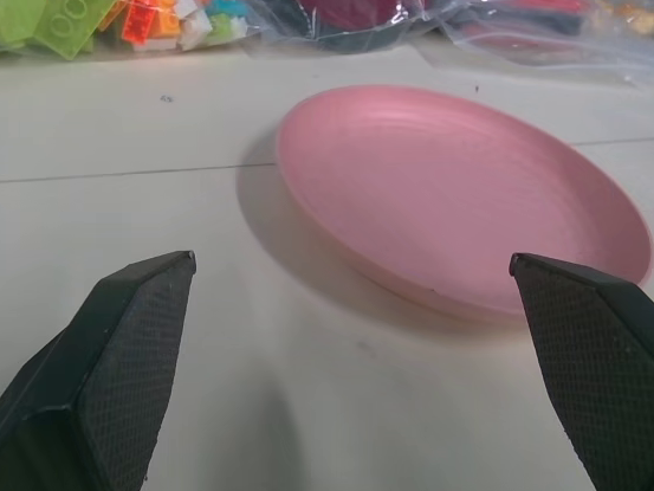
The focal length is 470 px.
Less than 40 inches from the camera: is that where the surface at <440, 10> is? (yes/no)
yes
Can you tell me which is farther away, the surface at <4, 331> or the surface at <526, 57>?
the surface at <526, 57>
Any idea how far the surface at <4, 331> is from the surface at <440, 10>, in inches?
17.7 inches
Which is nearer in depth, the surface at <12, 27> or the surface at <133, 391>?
the surface at <133, 391>
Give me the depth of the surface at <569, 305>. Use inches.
3.3 inches
